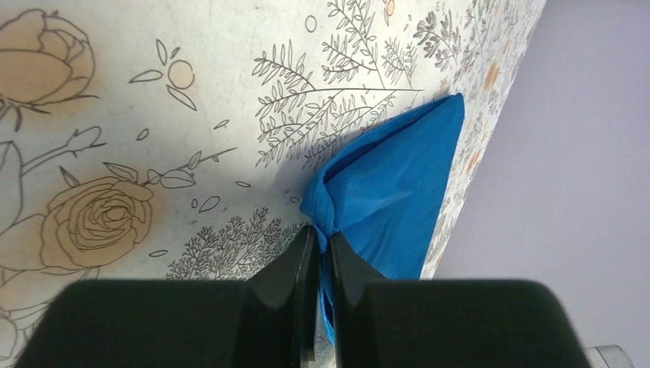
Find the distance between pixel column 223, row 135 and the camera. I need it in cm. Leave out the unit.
10.7
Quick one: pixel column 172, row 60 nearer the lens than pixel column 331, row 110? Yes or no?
yes
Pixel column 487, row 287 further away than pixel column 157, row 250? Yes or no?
no
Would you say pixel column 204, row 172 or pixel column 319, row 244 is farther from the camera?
pixel column 319, row 244
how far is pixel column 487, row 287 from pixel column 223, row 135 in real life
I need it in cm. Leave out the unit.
9.3
